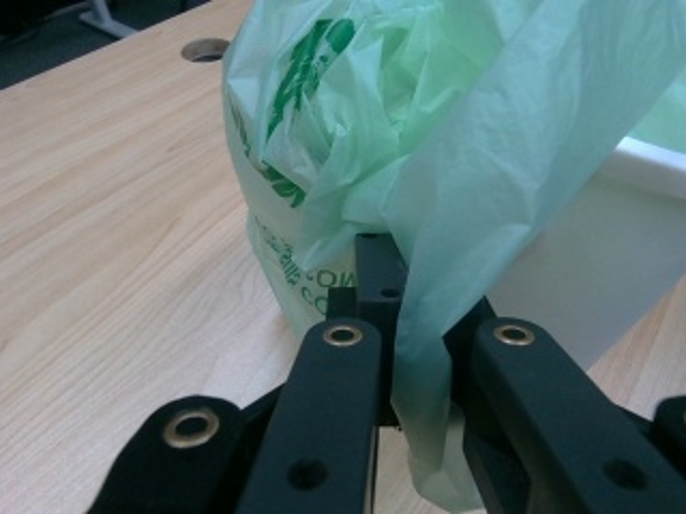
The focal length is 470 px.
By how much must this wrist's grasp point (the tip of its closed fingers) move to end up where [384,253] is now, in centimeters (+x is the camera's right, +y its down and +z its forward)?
(-0.5, -0.3, -1.0)

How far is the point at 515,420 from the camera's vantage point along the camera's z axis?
5.9 centimetres

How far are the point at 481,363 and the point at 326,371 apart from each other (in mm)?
24

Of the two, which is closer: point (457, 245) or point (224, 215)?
point (457, 245)

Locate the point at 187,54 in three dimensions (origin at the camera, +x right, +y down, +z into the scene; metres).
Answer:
(-0.148, -0.193, 0.449)

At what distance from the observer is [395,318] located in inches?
3.38

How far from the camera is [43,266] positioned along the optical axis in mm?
279

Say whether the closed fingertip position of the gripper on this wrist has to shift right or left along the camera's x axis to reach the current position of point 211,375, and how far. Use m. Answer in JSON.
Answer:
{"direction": "left", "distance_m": 0.080}

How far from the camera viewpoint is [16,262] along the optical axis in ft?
0.925

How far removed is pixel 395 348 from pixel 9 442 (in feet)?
0.707

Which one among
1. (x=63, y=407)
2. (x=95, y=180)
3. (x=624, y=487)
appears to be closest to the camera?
(x=624, y=487)

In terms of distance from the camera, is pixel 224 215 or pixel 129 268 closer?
pixel 129 268

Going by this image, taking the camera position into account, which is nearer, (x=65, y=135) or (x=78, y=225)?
(x=78, y=225)

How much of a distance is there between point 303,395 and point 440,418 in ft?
0.107

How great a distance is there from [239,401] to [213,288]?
71mm

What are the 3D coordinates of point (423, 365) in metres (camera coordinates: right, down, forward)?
(0.014, 0.019, 0.082)

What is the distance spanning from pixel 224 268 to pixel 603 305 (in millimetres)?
202

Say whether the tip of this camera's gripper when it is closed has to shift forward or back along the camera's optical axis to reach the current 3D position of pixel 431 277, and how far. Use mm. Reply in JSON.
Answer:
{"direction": "back", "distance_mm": 26}

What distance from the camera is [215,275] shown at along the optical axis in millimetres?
273

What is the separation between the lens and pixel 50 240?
29.3 centimetres

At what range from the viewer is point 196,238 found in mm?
292

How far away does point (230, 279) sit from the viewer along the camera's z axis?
27.1 centimetres

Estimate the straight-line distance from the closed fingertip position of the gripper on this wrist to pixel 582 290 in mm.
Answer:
66

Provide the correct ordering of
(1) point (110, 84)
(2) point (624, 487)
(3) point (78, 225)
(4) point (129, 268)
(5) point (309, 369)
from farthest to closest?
(1) point (110, 84) > (3) point (78, 225) > (4) point (129, 268) > (5) point (309, 369) > (2) point (624, 487)

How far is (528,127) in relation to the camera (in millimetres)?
77

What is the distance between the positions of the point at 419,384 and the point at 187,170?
0.293 m

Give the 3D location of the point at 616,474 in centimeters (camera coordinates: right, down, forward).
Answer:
(2.9, 2.3, 4.8)
